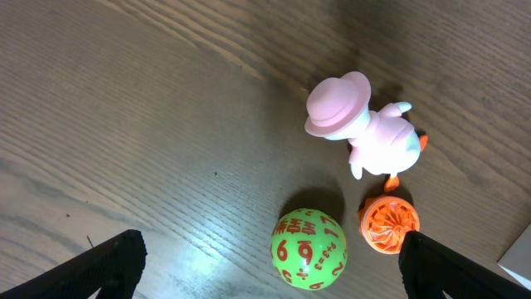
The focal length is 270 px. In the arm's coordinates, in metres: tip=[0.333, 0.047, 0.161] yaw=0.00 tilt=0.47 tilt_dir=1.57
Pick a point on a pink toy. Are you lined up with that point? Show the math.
Pink toy: at (387, 145)
Going straight down, the gripper lands at: (264, 186)
Error right in the image ≈ 0.101 m
Error up in the image ≈ 0.040 m
Image right, in the arm's axes = (cos(yaw), sin(yaw)) = (cos(0.00), sin(0.00)) = (1.000, 0.000)
Image up, in the arm's axes = (-sin(yaw), cos(yaw)) = (0.000, 1.000)
Move = error right · image right + error up · image up = 0.101 · (1.000, 0.000) + 0.040 · (0.000, 1.000) = (0.101, 0.040) m
Target = tip + move = (0.333, 0.047) + (0.101, 0.040) = (0.434, 0.087) m
Distance to move = √(0.101² + 0.040²) = 0.109 m
Lined up (within 0.02 m)? 0.109 ≥ 0.02, so no
